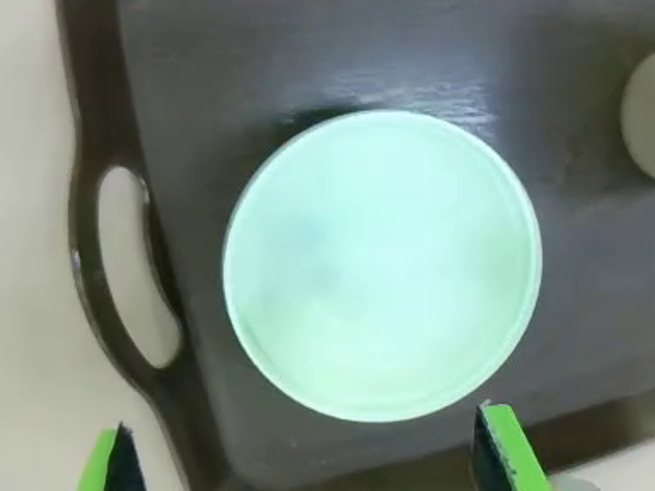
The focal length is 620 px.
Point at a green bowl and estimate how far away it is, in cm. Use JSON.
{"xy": [381, 263], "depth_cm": 26.2}
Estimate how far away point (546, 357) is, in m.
0.294
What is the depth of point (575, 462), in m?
0.288
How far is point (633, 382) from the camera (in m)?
0.308
